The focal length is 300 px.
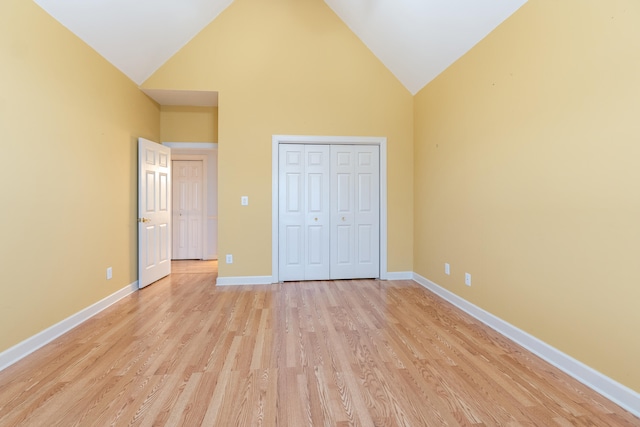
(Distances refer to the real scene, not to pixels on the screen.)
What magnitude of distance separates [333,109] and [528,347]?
3398 millimetres

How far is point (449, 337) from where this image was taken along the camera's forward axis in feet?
8.18

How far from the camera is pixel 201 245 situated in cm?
613

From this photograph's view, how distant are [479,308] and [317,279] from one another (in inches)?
82.8

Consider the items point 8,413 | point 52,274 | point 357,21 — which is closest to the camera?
point 8,413

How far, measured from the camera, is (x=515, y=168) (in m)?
2.44

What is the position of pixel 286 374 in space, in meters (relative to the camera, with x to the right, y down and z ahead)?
(-0.22, 1.04, 1.94)

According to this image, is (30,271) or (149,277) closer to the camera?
(30,271)

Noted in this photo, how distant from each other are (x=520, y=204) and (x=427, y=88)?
2.16 m

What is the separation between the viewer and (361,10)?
3701 mm

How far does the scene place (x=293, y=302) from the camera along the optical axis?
3385 millimetres

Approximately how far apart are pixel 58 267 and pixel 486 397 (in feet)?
11.0

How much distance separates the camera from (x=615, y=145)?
5.62 feet

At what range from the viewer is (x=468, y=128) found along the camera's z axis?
3061mm

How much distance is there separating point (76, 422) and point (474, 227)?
10.7ft

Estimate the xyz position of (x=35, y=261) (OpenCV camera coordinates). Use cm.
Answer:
(-221, 37, 233)

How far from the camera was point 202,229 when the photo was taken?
6113 millimetres

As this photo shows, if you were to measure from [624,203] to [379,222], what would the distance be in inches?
110

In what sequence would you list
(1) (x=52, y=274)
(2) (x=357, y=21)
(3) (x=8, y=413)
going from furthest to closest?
1. (2) (x=357, y=21)
2. (1) (x=52, y=274)
3. (3) (x=8, y=413)

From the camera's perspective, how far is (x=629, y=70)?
1.65 m

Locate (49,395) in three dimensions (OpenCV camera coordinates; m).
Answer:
(-1.56, 1.05, 1.73)

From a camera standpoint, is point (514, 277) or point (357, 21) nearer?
point (514, 277)

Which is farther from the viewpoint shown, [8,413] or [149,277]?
[149,277]
